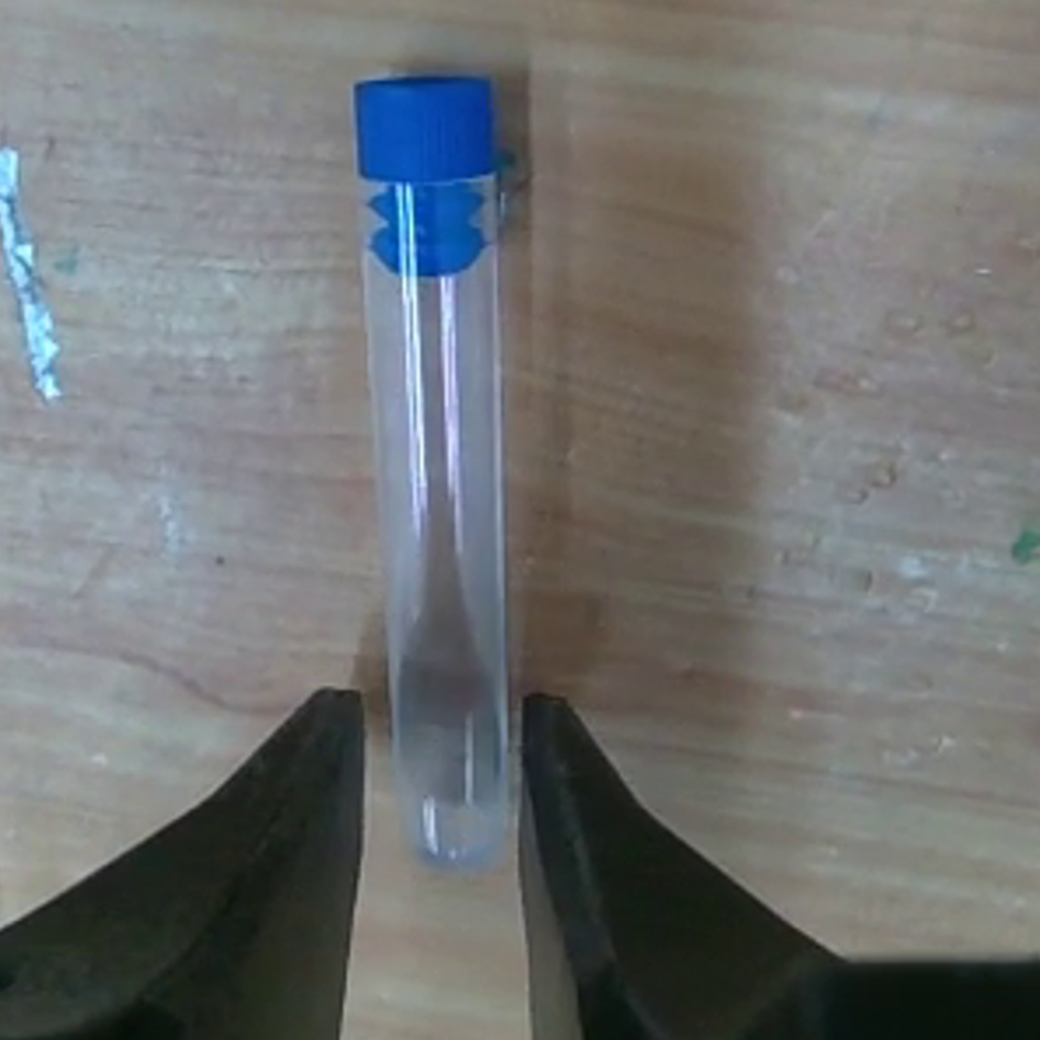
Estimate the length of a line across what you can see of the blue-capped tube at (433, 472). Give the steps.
Physical size ≈ 1.3 cm
Edge pixels: (378, 475), (501, 469)
Apparent size = sqrt((501 - 378)^2 + (475 - 469)^2) = 123 px
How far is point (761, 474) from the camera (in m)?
0.14
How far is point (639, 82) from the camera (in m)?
0.13
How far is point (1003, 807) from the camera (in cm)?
15.4
